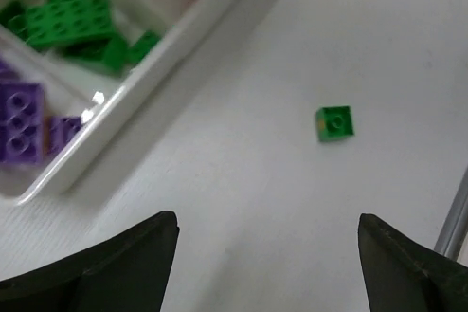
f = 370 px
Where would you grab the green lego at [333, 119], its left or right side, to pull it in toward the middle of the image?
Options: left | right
left
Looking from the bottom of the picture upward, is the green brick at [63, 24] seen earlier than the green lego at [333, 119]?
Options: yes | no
no
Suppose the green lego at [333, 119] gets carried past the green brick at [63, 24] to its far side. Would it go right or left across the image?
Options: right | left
left
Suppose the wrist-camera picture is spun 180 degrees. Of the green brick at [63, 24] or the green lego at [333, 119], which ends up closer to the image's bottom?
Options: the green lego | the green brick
the green brick
